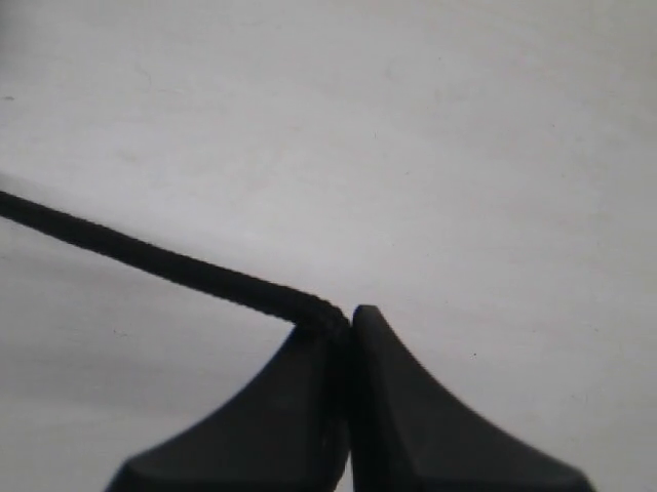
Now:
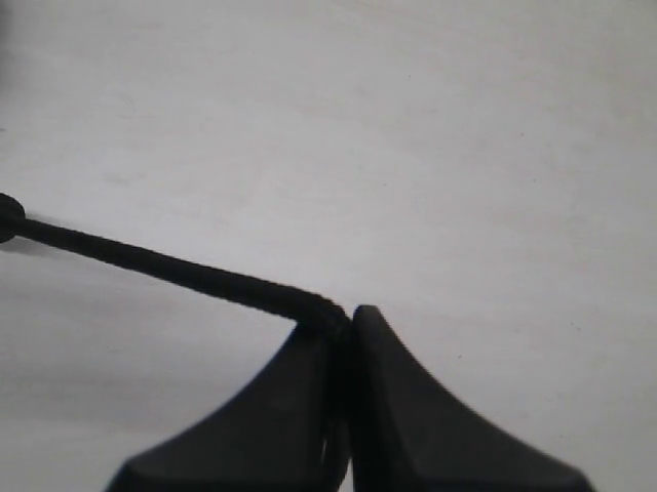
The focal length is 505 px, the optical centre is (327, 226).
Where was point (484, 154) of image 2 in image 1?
[508, 144]
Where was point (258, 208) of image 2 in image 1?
[272, 192]
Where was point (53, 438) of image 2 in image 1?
[53, 421]
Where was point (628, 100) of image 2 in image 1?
out of view
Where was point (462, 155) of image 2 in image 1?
[486, 144]
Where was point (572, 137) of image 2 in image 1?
[600, 131]
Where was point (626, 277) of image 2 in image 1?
[645, 278]
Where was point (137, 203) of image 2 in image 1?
[146, 181]
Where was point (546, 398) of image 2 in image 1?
[556, 398]
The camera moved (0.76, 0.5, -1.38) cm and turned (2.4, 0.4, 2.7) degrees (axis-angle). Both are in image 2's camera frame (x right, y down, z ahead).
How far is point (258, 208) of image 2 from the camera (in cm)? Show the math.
Same point in image 1: (272, 192)
Lens distortion: small
With the camera's turn undone = (272, 192) rotated by (-2.4, -0.4, -2.7) degrees = (267, 216)
Shift in x = 267 - 258 = 9 px, too small to triangulate
Depth by eye ≈ 31.7 cm
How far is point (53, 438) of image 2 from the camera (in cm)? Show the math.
Same point in image 1: (53, 421)
Lens distortion: small
With the camera's turn undone = (53, 421) rotated by (-2.4, -0.4, -2.7) degrees = (54, 460)
Shift in y = 460 - 438 = 22 px
Pixels from centre = 460 - 226 = 234 px
Depth = (focal length · move down - pixels from centre · move ahead) / shift = (505 · 0.5 - 234 · (-1.38)) / 22 = (252.5 - (-322.92)) / 22 = 575.42 / 22 = 26.2 cm
